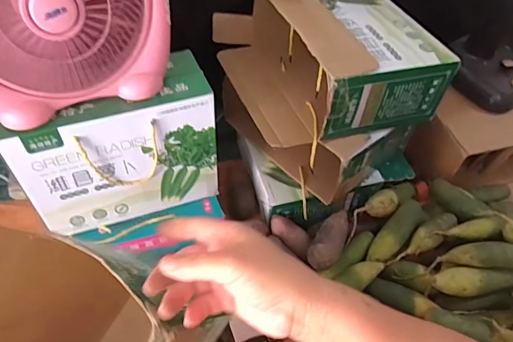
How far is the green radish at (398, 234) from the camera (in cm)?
91.9
